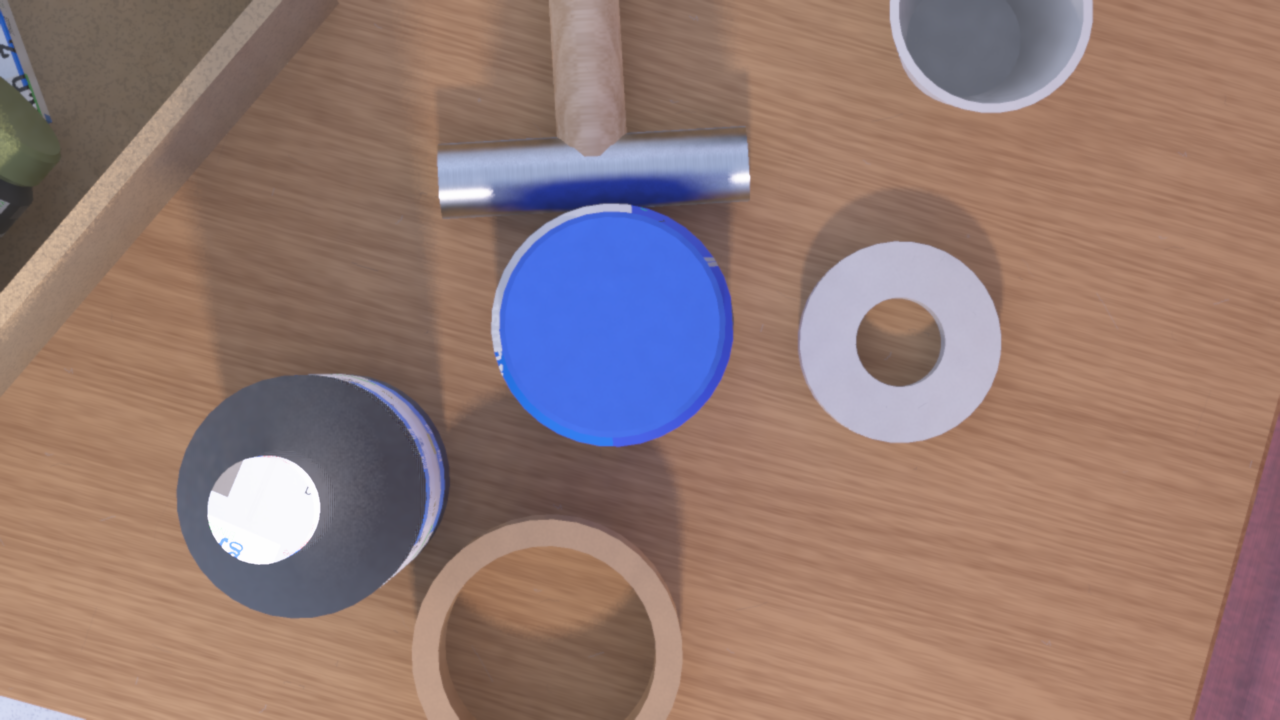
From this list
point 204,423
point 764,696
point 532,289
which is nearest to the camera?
point 204,423

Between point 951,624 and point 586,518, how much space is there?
5.40 inches

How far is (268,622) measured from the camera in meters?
1.361

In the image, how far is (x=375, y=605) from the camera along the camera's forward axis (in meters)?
1.361

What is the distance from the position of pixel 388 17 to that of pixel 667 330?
0.595 ft

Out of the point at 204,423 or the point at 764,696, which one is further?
the point at 764,696

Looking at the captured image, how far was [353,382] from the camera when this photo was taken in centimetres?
122.2

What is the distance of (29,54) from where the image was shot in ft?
4.458

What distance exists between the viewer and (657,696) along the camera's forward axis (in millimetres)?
1313

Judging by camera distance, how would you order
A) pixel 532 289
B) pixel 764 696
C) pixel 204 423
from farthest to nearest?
pixel 764 696 > pixel 532 289 > pixel 204 423

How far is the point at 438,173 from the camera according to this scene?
1.335m

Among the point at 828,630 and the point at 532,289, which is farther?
the point at 828,630

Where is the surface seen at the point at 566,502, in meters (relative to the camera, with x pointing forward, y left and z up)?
(1.361, 0.027, -0.051)

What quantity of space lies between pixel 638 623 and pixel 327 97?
22.1cm

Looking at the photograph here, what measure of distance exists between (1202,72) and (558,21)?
0.234m

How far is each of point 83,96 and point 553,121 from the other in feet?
0.556

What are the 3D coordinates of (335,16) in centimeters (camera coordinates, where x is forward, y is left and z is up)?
(136.2, 11.0, 12.4)

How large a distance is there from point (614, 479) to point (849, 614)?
0.321 feet

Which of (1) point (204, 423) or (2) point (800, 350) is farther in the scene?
(2) point (800, 350)

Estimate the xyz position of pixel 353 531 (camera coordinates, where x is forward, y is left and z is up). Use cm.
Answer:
(113.9, 8.7, -5.2)

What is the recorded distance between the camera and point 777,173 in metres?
1.362

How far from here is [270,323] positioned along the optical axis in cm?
136.2

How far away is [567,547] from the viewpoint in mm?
1313
